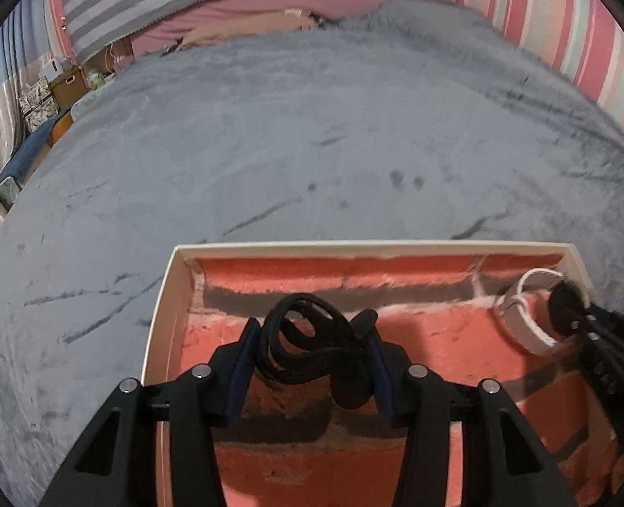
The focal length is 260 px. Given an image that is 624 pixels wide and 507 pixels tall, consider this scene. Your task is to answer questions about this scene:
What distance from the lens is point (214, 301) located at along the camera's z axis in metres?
0.159

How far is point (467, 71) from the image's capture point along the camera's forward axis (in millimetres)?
464

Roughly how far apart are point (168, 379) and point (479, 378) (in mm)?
192

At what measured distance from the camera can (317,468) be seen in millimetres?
102

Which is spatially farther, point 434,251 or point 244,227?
point 244,227

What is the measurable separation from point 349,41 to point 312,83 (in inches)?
19.33

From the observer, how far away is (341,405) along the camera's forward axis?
4.77 inches

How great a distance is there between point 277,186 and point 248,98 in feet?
0.750

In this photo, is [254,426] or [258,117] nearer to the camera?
[254,426]

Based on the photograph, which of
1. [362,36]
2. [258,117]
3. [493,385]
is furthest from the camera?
[362,36]

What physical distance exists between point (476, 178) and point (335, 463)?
0.287 metres

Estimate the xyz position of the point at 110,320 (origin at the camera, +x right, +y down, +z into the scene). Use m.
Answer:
(-0.157, 0.052, 0.149)

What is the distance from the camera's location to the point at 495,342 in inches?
5.45

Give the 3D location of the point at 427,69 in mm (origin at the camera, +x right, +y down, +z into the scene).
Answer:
(288, -457, 470)

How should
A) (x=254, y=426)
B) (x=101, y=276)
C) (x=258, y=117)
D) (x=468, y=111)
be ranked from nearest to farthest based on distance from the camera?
(x=254, y=426) → (x=101, y=276) → (x=258, y=117) → (x=468, y=111)

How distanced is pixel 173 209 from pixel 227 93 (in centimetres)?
27.9

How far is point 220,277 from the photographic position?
0.164m

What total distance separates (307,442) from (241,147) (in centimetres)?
27.5

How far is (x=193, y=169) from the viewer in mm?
242

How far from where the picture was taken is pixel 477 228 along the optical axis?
0.194 m

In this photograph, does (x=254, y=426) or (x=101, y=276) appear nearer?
(x=254, y=426)

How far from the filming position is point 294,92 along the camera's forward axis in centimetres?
34.1

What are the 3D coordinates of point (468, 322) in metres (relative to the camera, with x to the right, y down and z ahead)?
(0.108, 0.047, 0.149)
